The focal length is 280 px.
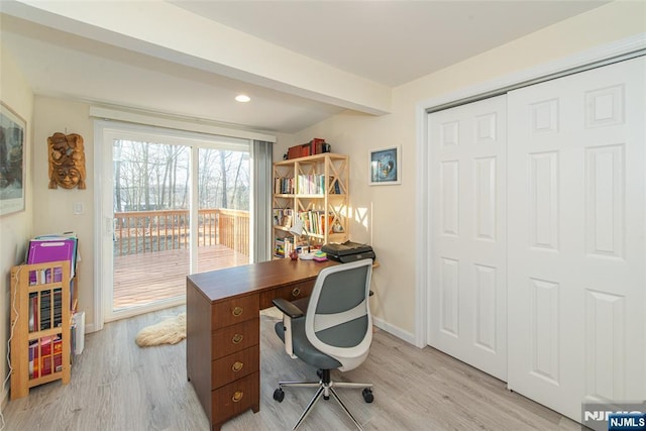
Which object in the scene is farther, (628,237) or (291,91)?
(291,91)

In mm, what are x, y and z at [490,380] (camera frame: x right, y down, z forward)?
(1247, 1228, 2062)

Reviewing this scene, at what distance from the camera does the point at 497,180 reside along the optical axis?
6.65 feet

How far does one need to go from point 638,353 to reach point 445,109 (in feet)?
6.38

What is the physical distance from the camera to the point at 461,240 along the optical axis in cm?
225

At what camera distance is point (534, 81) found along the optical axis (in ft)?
5.89

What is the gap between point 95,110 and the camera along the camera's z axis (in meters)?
2.70

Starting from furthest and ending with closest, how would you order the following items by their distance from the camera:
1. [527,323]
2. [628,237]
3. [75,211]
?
1. [75,211]
2. [527,323]
3. [628,237]

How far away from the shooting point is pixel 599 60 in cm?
153

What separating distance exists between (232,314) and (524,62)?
7.95 ft

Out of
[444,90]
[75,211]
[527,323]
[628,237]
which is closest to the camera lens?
[628,237]

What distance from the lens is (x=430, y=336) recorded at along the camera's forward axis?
2506 millimetres

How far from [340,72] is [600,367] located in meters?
2.60

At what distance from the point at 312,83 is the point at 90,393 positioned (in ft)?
8.89

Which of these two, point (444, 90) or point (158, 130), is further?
point (158, 130)

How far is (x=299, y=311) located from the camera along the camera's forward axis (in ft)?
5.15

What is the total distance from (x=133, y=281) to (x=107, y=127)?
173 centimetres

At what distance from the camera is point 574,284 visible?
5.45 feet

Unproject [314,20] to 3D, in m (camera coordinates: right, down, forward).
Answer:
(-0.05, -1.15, 1.64)

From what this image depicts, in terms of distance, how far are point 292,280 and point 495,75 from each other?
2015 millimetres

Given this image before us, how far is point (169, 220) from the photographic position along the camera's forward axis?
3.40m

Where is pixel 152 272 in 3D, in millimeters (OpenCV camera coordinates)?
(-2091, 695, 3396)
